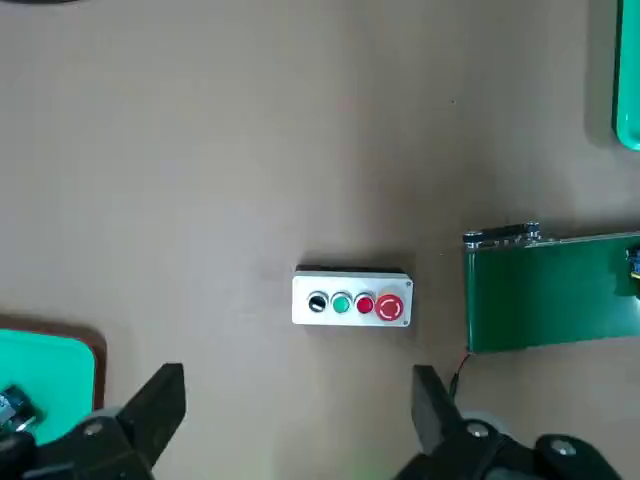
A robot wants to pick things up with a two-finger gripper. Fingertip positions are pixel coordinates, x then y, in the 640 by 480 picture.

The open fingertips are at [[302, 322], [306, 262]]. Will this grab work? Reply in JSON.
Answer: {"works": false, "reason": "off_balance"}

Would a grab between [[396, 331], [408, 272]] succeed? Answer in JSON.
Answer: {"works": false, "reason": "off_balance"}

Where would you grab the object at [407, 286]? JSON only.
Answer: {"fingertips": [[361, 327], [364, 268]]}

